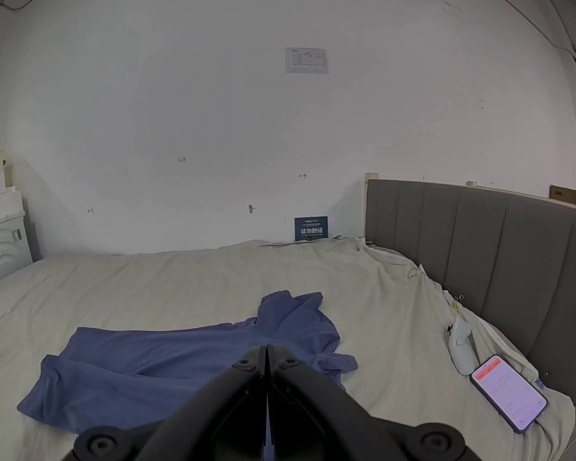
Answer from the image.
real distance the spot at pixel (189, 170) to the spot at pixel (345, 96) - 903mm.
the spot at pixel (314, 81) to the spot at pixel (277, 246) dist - 878mm.
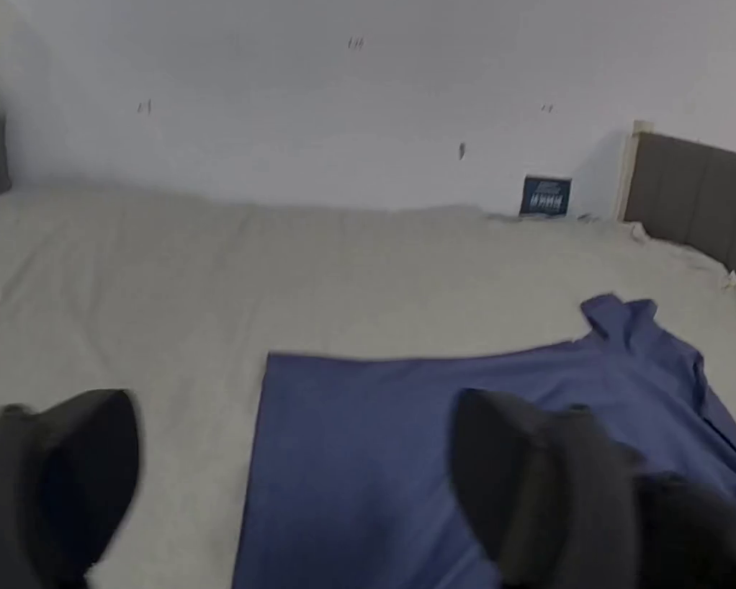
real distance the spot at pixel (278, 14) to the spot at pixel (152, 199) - 643mm.
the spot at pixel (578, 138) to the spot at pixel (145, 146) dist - 1391mm.
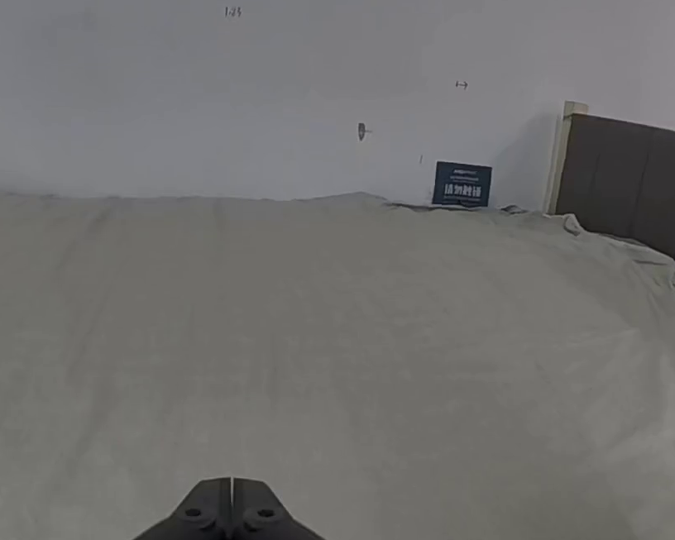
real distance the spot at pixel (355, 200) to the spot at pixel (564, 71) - 785mm.
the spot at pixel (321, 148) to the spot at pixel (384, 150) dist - 169mm.
